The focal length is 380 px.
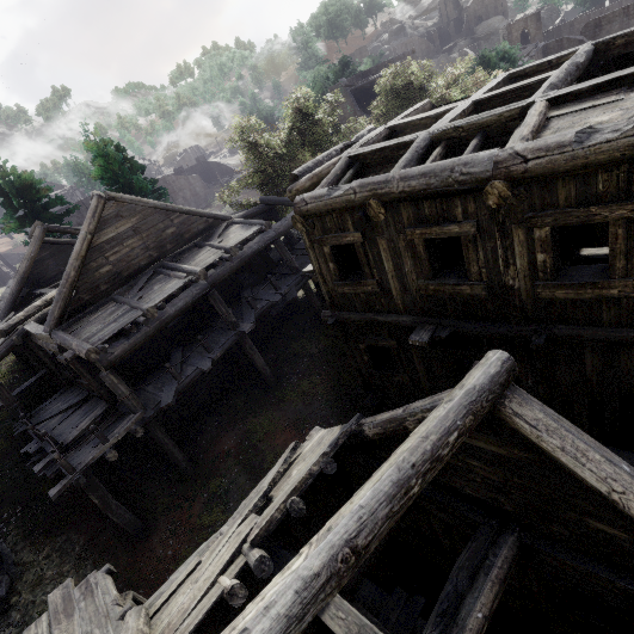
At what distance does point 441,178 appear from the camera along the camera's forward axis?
608cm

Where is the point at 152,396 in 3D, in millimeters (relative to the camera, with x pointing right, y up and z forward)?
(-5746, -2838, 13722)

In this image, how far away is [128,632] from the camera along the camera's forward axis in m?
5.52

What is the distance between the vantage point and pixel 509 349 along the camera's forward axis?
7.08 metres

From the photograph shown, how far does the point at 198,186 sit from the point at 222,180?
5.20 meters

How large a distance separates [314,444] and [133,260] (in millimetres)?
11280

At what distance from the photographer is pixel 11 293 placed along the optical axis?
66.2 feet

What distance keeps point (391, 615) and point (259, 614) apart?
8620 millimetres

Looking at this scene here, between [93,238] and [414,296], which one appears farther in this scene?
[93,238]

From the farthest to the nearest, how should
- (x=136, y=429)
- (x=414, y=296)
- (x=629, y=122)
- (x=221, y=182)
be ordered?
(x=221, y=182) > (x=136, y=429) > (x=414, y=296) > (x=629, y=122)

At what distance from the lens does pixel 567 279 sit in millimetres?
5681

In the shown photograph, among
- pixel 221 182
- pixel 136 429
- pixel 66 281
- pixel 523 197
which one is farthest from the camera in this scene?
pixel 221 182

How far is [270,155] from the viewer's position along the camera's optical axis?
19.1 metres

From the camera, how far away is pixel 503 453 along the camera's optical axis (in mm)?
4923

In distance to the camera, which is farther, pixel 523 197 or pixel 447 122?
pixel 447 122

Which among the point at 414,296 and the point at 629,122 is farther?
the point at 414,296

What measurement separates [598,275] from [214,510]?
1283cm

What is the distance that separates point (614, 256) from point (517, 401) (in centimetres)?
257

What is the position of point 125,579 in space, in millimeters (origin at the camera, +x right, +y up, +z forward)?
(-5904, -8187, 11939)

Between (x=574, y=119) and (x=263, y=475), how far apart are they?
13026mm

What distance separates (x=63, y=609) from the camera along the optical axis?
792 centimetres

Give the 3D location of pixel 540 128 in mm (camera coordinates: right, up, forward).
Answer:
(3620, 3039, 6087)

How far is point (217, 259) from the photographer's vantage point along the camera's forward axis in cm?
1536
